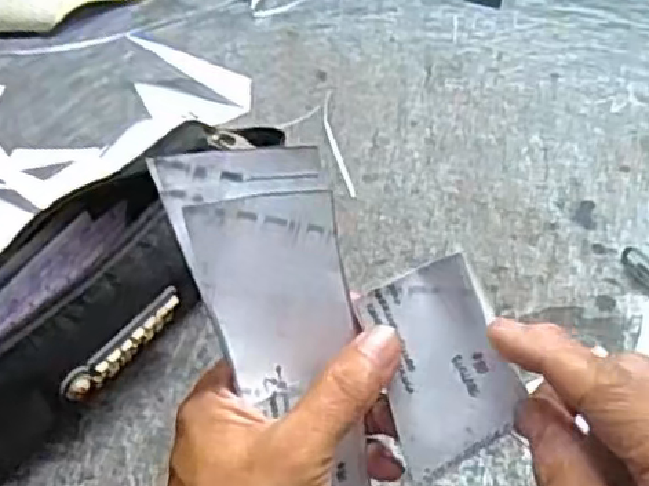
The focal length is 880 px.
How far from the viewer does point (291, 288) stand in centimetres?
31.2

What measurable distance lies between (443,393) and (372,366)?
32 millimetres

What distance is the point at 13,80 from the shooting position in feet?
1.896

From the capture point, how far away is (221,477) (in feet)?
0.923

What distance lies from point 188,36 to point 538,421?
1.297 feet

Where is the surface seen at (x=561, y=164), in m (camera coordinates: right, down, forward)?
(0.137, -0.045, 0.510)

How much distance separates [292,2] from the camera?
61.7 centimetres

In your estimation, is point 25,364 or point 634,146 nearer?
point 25,364

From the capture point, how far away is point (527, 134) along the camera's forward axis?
0.528 metres

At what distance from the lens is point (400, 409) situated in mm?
321

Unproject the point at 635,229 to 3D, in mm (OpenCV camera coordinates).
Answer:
(169, -7, 475)

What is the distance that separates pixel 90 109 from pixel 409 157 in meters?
0.203

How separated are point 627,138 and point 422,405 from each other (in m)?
0.276

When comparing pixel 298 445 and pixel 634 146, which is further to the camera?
pixel 634 146

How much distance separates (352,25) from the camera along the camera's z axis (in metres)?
0.598

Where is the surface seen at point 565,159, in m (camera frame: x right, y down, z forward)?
(0.140, -0.048, 0.513)

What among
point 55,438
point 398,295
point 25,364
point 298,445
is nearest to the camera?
point 298,445

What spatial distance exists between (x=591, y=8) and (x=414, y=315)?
367mm

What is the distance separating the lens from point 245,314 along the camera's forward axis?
30.6 centimetres

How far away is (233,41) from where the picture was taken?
1.955 feet

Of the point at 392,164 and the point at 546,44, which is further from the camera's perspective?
the point at 546,44

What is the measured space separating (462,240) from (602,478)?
0.214 meters

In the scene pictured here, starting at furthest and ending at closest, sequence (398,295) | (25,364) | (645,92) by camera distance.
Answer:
(645,92)
(25,364)
(398,295)
